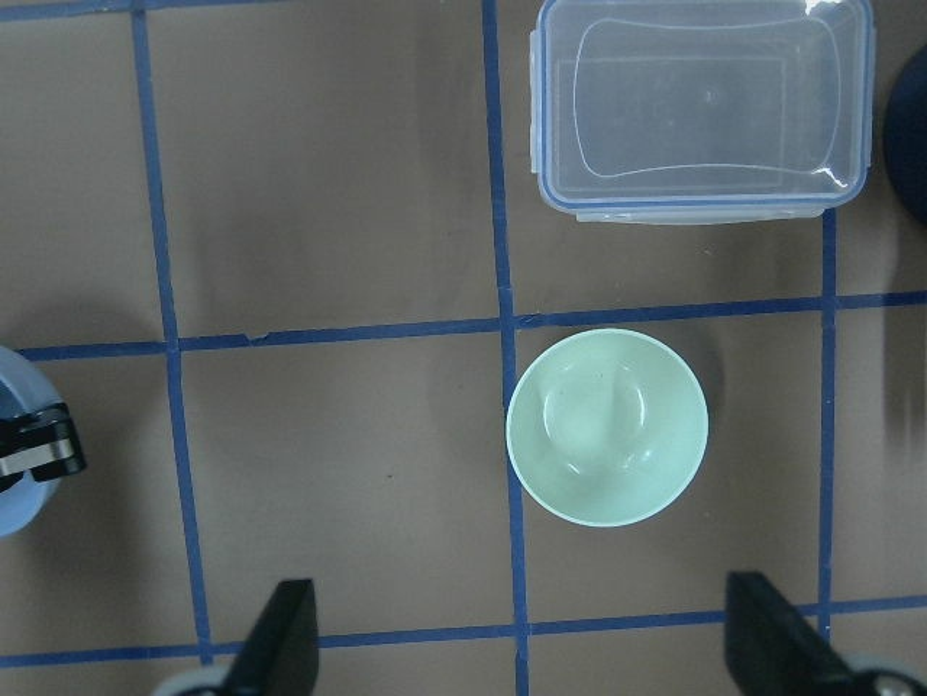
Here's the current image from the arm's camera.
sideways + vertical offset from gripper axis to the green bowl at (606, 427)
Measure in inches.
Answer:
right 3.4 inches, down 1.3 inches
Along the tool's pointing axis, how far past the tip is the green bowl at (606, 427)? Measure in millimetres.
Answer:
333 millimetres
